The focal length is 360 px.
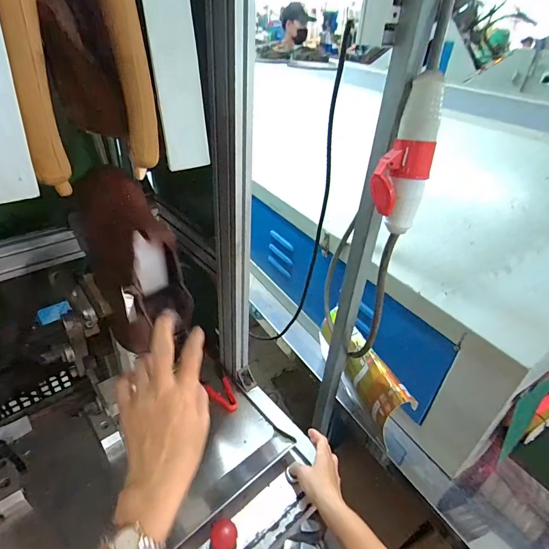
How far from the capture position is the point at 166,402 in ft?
1.07

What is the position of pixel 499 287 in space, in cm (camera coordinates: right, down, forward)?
(38.5, 2.2, 61.0)

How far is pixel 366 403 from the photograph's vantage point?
2.484 feet

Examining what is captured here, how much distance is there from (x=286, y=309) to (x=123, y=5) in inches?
37.48

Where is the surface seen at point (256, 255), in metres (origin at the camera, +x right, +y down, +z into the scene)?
(-0.061, -0.065, 1.192)

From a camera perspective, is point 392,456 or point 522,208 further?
point 392,456

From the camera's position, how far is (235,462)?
2.381 ft

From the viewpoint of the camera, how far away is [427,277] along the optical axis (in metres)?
0.68

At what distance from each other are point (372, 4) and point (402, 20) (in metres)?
0.04

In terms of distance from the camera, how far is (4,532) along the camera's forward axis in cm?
54.3

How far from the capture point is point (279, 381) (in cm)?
186.5

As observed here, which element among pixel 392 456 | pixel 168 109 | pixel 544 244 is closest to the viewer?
pixel 168 109

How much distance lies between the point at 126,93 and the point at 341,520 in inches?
22.36

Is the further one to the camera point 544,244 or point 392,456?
point 392,456

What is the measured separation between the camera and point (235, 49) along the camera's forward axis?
16.46 inches

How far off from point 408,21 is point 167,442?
0.52 metres

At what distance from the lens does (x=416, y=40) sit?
1.395 feet

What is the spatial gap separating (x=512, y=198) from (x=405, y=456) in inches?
22.97

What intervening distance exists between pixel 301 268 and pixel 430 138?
58.4 centimetres

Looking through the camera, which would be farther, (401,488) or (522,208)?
(401,488)

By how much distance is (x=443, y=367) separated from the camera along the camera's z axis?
679 millimetres

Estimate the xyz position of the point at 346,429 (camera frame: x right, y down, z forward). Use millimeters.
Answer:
(180, 386, 888)

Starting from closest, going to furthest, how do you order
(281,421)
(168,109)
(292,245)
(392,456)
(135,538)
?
(135,538) → (168,109) → (281,421) → (392,456) → (292,245)
